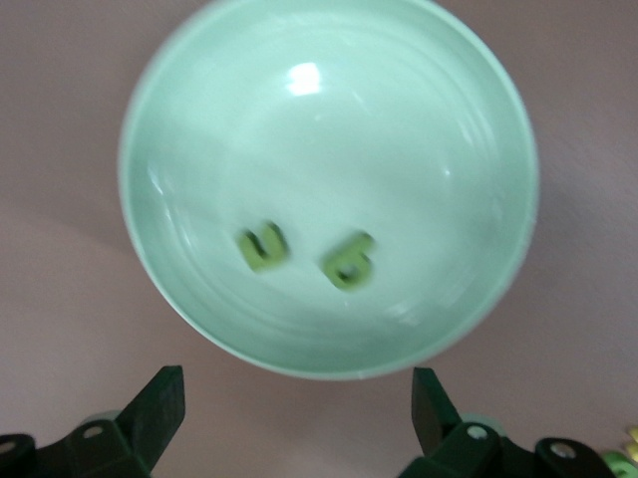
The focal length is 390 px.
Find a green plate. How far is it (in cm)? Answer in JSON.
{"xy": [333, 121], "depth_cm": 19.2}
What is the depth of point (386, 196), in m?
0.205
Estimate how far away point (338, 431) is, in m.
0.279
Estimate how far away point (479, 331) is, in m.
0.240
